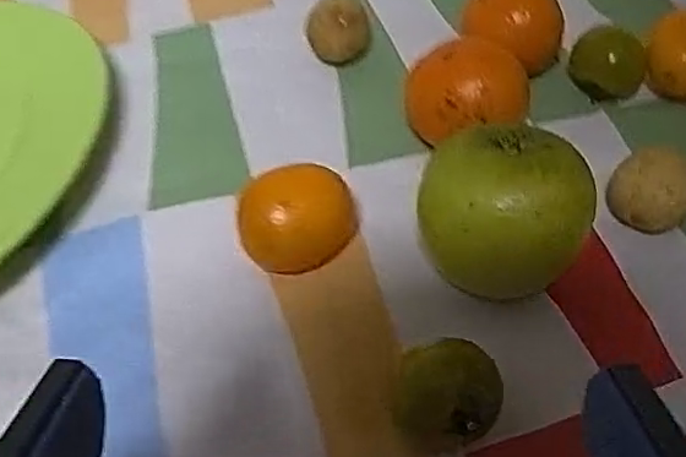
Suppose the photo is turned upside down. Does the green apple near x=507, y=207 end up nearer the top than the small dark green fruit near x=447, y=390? no
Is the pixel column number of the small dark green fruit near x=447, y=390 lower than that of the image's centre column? no
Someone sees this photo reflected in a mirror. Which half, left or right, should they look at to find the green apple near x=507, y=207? left
